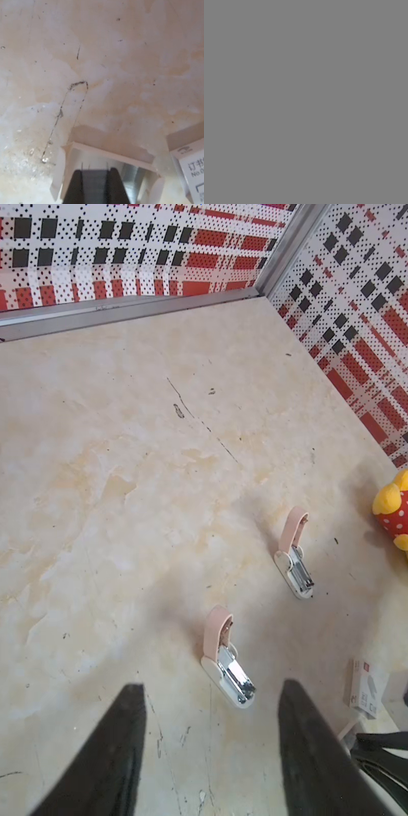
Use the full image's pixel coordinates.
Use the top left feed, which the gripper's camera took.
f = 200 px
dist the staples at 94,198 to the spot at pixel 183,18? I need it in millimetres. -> That's roughly 110 mm.
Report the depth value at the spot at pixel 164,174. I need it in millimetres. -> Estimated at 142 mm.
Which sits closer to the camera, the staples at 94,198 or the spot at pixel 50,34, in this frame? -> Looks like the staples at 94,198.
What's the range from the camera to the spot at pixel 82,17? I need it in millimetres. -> It's about 121 mm away.
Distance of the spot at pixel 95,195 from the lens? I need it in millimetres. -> Looks like 82 mm.
